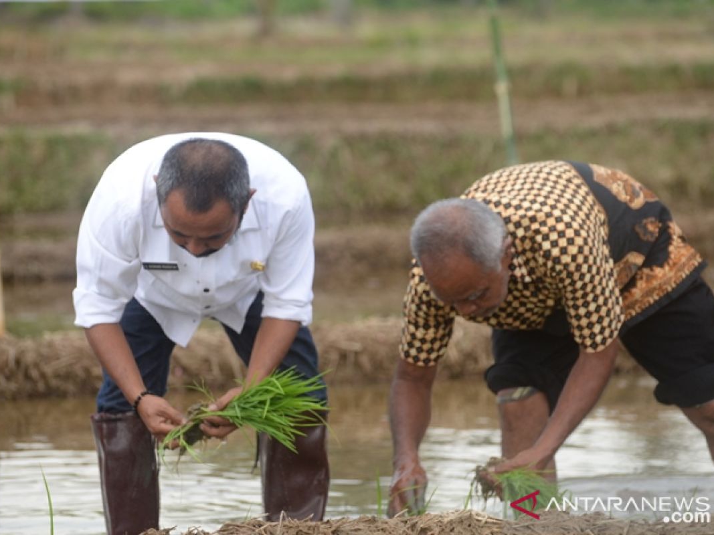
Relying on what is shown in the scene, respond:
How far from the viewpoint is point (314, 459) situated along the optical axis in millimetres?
8172

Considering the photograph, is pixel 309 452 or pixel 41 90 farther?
pixel 41 90

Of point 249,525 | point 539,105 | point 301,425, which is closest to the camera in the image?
point 249,525

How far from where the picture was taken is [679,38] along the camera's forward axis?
3608cm

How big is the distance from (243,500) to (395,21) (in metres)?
37.5

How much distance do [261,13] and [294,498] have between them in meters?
30.2

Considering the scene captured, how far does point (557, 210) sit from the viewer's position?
7.31m

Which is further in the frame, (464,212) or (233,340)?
(233,340)

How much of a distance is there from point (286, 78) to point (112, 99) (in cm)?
212

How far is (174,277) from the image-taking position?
7.62 meters

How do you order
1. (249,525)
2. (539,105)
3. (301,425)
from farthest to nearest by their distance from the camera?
(539,105)
(301,425)
(249,525)

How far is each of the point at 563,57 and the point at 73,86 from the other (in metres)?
6.19

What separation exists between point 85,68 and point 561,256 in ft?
82.1

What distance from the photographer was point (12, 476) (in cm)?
1018

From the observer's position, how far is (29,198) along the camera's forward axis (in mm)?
23227

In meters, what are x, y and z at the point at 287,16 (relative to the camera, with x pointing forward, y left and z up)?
(49.00, 1.37, 4.96)

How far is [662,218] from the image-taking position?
27.2 ft

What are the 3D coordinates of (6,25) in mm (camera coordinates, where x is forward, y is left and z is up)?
(39858, 5623, 3879)

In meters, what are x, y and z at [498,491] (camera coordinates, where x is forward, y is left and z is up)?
(7.76, -0.44, -0.70)

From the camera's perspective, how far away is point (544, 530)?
256 inches

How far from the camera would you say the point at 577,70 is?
99.0 feet

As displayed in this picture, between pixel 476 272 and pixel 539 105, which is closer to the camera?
pixel 476 272

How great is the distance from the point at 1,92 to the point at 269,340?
2167cm
